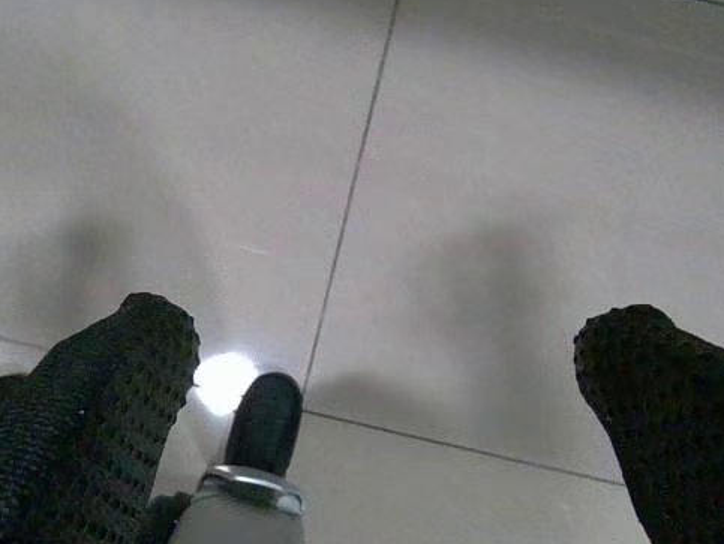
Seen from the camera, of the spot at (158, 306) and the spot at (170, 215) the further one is the spot at (170, 215).
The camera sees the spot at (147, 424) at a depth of 0.080 meters.
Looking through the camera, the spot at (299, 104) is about 0.629 meters away.
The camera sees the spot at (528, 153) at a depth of 0.640 meters.
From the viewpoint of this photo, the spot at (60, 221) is 0.610 meters away.
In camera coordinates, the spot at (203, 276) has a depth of 0.615 meters.
